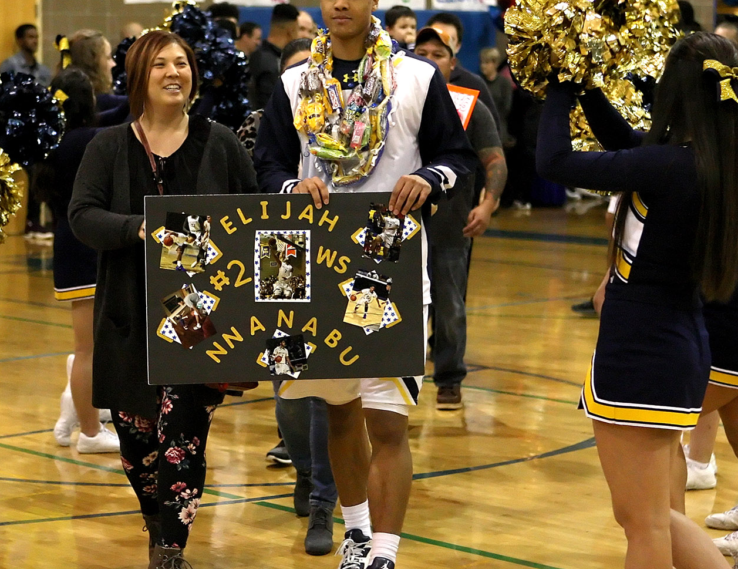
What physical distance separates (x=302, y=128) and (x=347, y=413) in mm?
791

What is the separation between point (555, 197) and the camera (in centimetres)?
1617

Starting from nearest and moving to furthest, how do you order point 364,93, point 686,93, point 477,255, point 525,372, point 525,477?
point 686,93
point 364,93
point 525,477
point 525,372
point 477,255

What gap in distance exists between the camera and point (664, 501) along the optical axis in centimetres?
300

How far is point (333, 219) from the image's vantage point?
344 cm

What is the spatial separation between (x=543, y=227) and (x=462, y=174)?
10431 mm

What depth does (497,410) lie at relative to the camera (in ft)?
20.6

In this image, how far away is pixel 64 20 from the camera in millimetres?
13334

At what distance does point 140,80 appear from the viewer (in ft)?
12.4

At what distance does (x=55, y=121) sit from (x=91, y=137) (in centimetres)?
16

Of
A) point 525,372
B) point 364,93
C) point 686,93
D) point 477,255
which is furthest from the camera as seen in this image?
point 477,255

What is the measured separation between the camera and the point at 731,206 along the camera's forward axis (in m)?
2.91

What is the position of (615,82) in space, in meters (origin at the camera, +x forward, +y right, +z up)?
(3.28, 0.58, 0.48)

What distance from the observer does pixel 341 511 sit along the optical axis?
13.9ft

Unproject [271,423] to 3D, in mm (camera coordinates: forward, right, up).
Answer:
(6037, -426, -606)

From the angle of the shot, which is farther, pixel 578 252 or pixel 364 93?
pixel 578 252

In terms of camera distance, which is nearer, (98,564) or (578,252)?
(98,564)

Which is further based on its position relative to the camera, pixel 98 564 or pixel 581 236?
pixel 581 236

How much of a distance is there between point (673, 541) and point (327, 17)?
1572mm

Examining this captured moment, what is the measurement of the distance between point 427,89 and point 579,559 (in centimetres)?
152

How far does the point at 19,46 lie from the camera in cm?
1301

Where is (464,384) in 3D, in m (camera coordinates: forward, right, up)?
(6.85, 0.47, -0.50)

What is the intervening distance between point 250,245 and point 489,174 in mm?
2892
